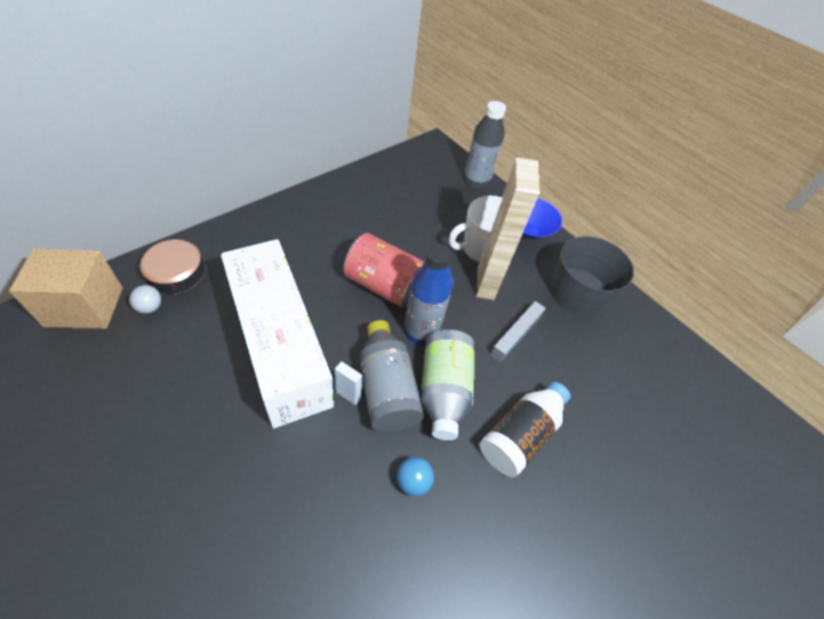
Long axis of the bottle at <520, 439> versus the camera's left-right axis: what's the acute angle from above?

46°

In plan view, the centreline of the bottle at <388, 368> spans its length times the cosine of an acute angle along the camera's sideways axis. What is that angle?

77°

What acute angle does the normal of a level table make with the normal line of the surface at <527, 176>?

0°

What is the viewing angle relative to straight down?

36°

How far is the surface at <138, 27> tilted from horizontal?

90°

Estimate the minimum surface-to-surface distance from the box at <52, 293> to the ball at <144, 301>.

3.0 cm

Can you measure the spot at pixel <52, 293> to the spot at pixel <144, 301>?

10.5 cm

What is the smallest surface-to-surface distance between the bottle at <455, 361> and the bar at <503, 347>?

3.3 cm

